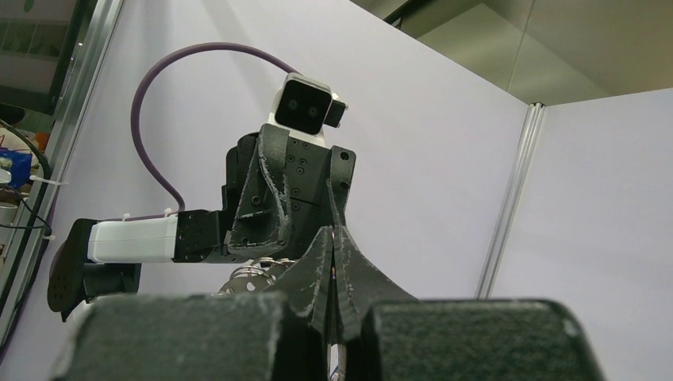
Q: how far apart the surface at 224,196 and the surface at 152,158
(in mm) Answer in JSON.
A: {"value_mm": 348}
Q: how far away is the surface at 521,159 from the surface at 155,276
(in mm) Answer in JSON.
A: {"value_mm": 952}
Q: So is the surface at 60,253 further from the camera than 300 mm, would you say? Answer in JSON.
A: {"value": true}
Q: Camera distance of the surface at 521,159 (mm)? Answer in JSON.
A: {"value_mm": 955}
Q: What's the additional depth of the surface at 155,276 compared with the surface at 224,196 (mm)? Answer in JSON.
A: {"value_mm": 284}
